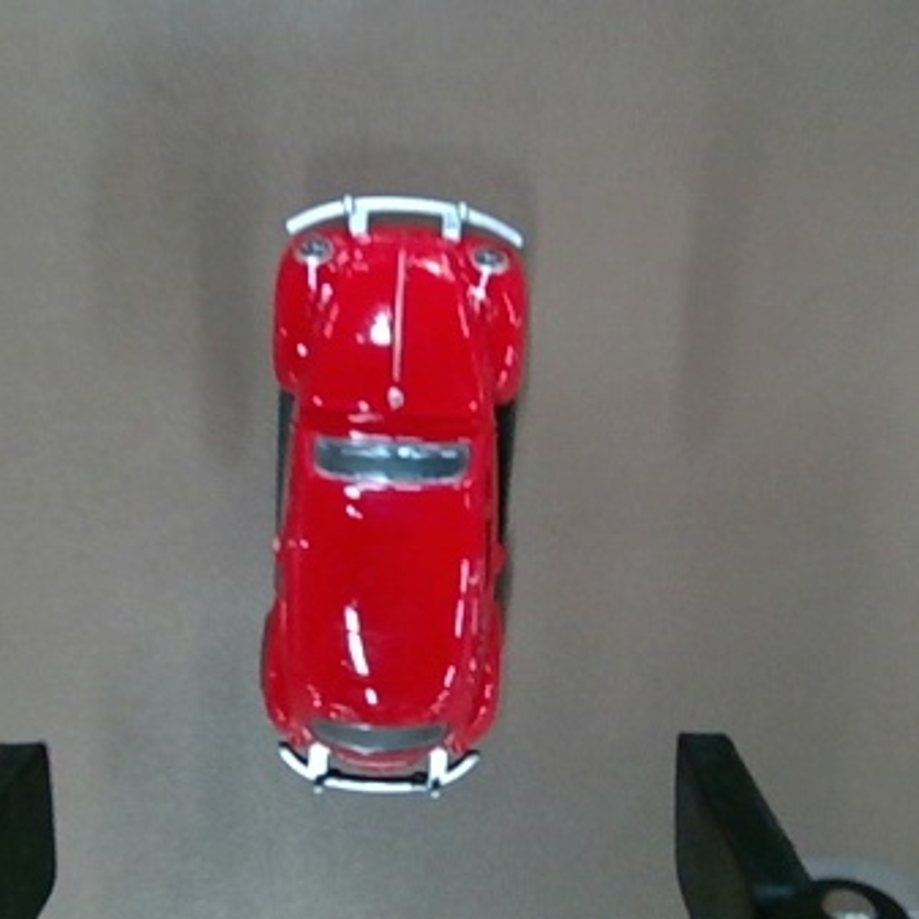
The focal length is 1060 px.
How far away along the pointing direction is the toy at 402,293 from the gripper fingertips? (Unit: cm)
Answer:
2.3 cm
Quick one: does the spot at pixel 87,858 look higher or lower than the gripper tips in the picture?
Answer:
lower
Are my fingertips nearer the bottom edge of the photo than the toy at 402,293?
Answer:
yes
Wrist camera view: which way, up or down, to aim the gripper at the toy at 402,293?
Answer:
up
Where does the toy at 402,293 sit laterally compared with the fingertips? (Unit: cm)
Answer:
0.4 cm to the right
